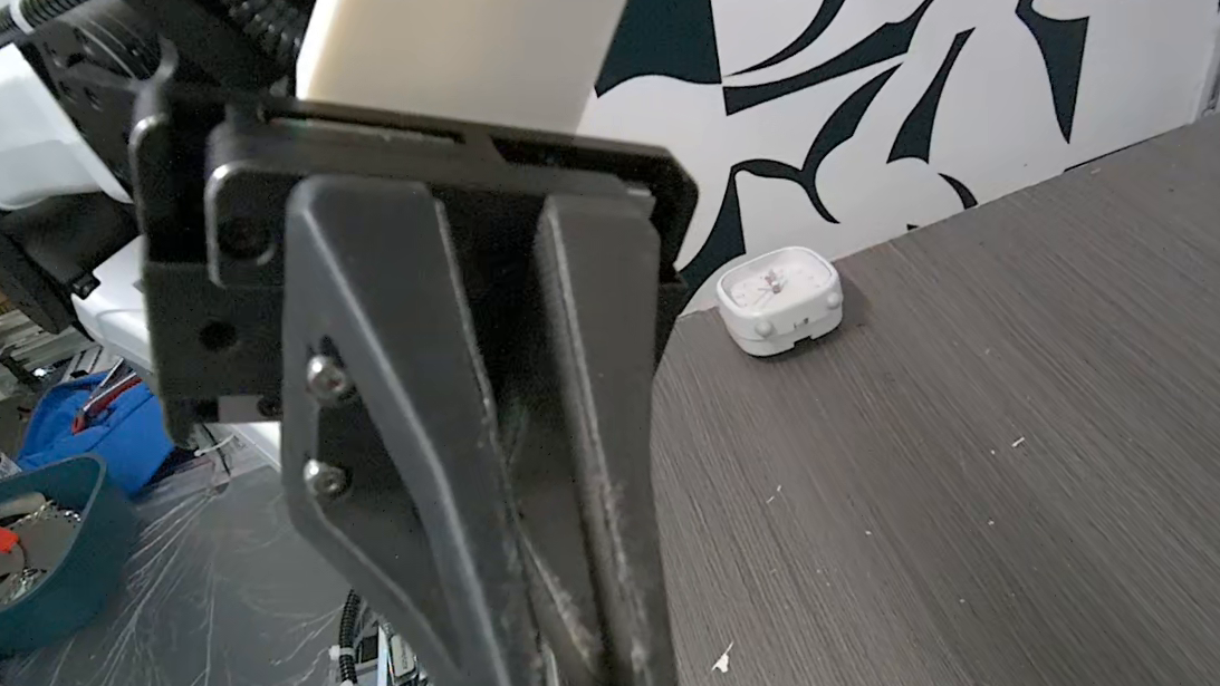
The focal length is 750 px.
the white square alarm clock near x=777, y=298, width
3.8 inches
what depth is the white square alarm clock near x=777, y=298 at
24.1 inches
